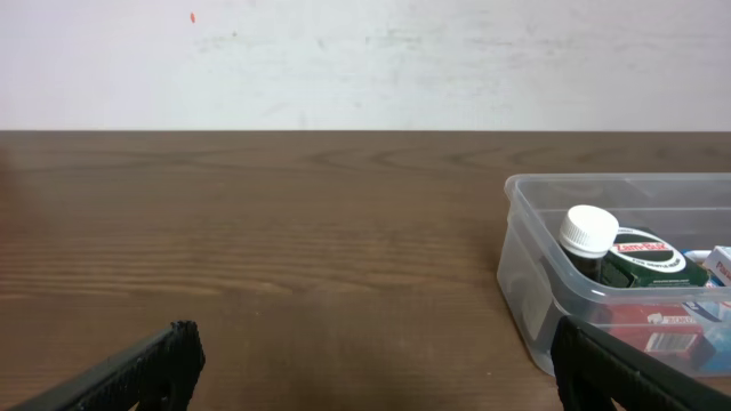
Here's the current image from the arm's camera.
Question: Along the gripper's pointing direction, would the dark green Zam-Buk ointment box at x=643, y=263 lie beyond a 10 cm advance? Format: JSON
Answer: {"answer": true}

Question: Should you shift left or right to be lined up with the white cap? Format: JSON
Answer: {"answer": "right"}

Question: Give the along-axis distance from the fingertip plane to the white cap. Report lengths in centimeters. A rough figure will do. Format: JSON
Answer: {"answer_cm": 12}

Question: How much space is there between your fingertips and the container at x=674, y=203? Report lengths in centimeters. A rough figure will do. Format: JSON
Answer: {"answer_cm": 36}

Question: How much do the fingers need to go left or right to get in line with the dark green Zam-Buk ointment box? Report lengths in centimeters. A rough figure will do. Format: JSON Use signs: + is left.
Answer: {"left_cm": -20}

